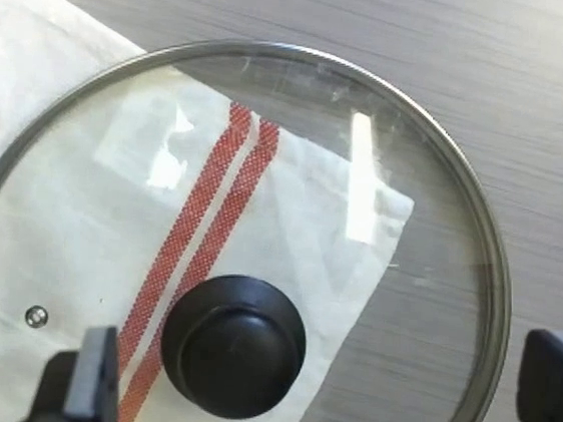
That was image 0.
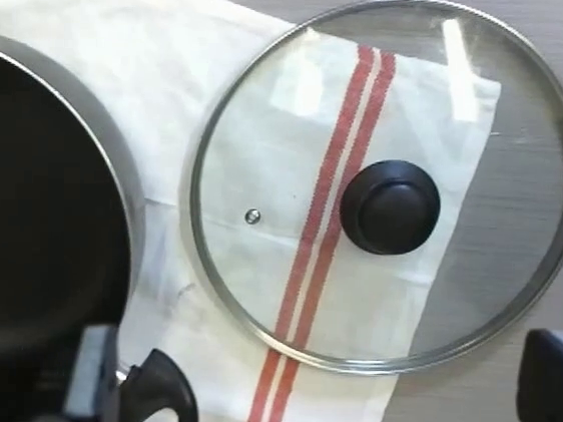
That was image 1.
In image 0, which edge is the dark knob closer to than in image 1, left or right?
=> Left.
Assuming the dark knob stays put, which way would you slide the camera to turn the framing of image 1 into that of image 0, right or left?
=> Right.
